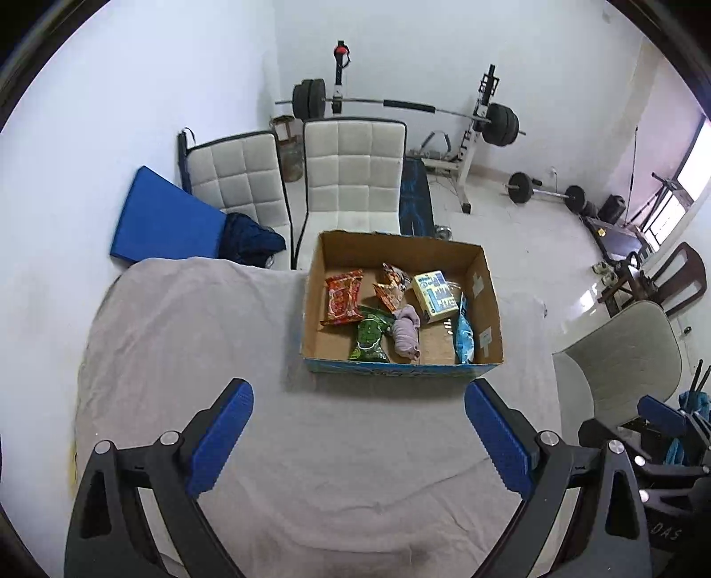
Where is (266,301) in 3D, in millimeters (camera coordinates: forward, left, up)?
(569, 199, -2)

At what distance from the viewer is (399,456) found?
1.398 ft

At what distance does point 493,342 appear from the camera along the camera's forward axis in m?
0.453

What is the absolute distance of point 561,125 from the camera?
4.564 ft

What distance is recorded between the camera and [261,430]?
0.436 metres

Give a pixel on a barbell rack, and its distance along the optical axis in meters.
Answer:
(400, 105), 1.349 meters

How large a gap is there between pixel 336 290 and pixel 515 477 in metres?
0.509

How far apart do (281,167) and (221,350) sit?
2.518ft

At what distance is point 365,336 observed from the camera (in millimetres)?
500

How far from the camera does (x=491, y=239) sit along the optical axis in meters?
1.646

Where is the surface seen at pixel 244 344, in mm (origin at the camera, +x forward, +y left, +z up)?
(518, 233, -90)

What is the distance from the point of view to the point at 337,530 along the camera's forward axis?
0.348m

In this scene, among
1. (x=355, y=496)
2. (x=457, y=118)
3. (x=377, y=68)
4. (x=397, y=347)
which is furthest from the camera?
(x=457, y=118)

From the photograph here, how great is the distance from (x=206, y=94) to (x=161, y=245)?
0.677m

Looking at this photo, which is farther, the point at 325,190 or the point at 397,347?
the point at 325,190

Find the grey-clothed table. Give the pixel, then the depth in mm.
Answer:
[186, 356], 488 mm

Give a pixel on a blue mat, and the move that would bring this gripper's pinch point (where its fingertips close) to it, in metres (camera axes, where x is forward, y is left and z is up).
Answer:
(165, 222), offset (0.545, 0.609, 0.279)

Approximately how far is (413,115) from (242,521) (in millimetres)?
2225

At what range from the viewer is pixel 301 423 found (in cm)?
45.0

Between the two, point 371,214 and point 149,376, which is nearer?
point 149,376

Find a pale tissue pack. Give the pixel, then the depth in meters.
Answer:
(435, 296), 0.533 meters

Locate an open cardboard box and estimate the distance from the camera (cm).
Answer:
(486,289), 50.0 cm

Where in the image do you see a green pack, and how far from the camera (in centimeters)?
[370, 335], 49.9 centimeters
